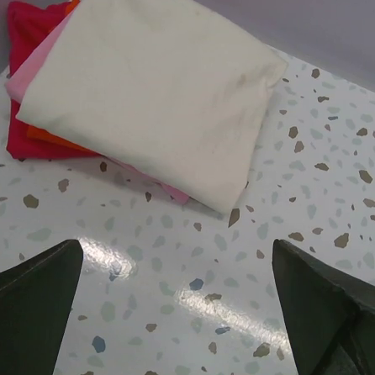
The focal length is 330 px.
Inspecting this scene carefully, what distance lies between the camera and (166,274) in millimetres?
355

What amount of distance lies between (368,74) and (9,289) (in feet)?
1.871

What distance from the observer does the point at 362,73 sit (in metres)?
0.506

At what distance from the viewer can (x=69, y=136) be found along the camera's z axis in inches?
12.85

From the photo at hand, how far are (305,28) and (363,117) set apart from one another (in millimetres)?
163

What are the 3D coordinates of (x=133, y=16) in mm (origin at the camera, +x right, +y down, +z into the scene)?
(-58, -185, 357)

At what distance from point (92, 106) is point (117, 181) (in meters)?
0.098

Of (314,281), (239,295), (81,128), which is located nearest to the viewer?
(314,281)

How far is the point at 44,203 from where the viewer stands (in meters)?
0.370

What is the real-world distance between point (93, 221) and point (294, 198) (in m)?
0.244

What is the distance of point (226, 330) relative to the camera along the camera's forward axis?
0.339 meters

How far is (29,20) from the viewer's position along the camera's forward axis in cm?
40.9

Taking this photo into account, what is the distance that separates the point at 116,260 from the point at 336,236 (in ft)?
0.865

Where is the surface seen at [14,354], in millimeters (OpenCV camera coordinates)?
(-49, 47, 92)

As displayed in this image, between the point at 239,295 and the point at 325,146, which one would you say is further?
the point at 325,146

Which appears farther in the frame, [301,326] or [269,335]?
[269,335]

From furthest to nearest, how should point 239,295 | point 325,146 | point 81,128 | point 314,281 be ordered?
point 325,146 → point 239,295 → point 81,128 → point 314,281

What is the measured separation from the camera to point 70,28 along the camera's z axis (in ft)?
1.115

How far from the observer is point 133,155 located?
0.326 meters

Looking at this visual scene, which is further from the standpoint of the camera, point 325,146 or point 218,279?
point 325,146

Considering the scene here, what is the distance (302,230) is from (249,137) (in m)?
0.129

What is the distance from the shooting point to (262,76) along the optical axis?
1.294 feet

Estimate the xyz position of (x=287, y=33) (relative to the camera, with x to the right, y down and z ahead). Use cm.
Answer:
(15.8, -24.1, 51.2)
